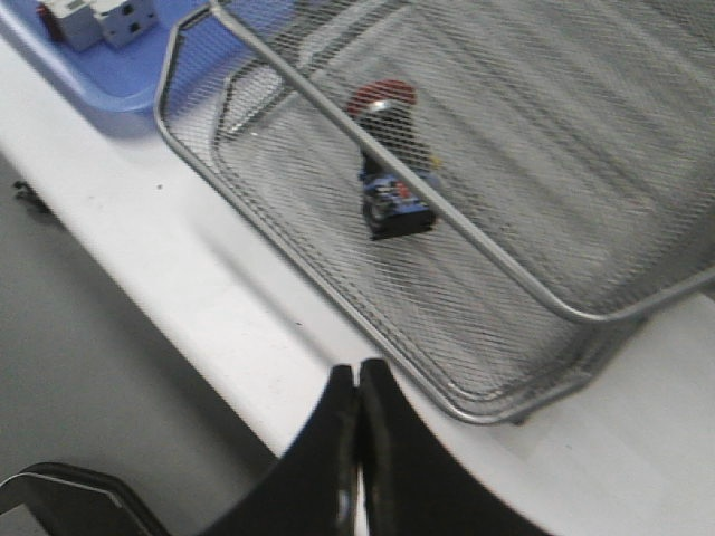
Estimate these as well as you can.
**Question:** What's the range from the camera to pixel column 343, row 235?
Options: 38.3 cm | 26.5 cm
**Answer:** 38.3 cm

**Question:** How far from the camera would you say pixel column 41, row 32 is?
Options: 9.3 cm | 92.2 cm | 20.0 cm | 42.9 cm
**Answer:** 42.9 cm

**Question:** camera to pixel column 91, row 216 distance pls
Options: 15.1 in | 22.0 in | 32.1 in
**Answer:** 15.1 in

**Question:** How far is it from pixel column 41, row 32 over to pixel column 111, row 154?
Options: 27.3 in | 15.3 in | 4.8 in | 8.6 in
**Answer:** 4.8 in

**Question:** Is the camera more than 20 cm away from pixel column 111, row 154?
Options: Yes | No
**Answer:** Yes

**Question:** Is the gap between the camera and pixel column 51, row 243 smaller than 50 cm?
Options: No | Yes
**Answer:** No

